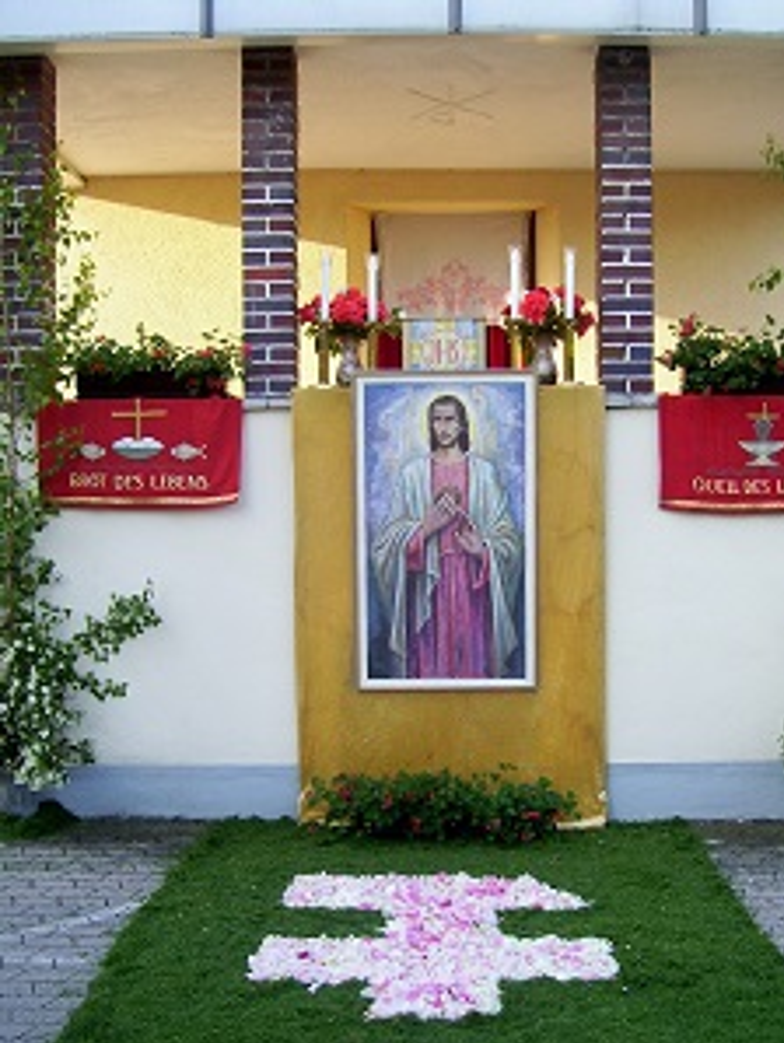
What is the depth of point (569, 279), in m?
6.32
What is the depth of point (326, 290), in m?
6.32
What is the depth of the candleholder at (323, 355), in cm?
637.7
